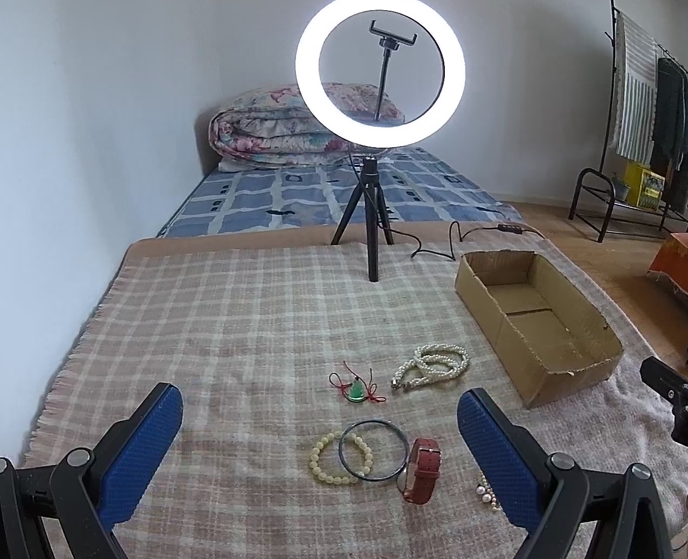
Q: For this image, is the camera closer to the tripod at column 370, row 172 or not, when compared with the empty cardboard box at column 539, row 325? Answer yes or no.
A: No
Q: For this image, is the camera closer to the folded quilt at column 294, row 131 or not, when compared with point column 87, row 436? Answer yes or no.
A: No
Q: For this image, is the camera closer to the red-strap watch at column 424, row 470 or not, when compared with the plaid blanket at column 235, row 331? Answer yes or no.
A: Yes
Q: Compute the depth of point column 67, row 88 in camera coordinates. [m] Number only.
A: 0.329
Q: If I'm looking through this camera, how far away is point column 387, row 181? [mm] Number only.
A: 1080
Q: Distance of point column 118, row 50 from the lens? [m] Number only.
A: 0.459
